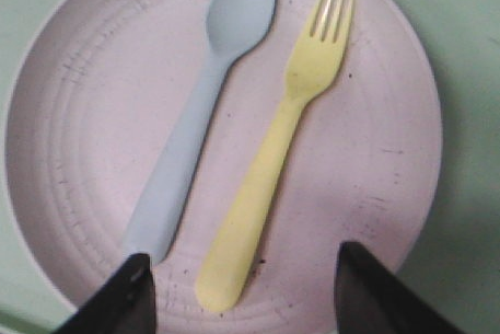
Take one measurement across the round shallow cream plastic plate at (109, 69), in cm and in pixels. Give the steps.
Actual span ≈ 19.7 cm
Edges: (37, 36), (412, 245)
Span in the image = √((412 − 37)² + (245 − 36)²) = 429 px
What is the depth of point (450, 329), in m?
0.08
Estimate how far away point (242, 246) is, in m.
0.24
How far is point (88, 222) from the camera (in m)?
0.26
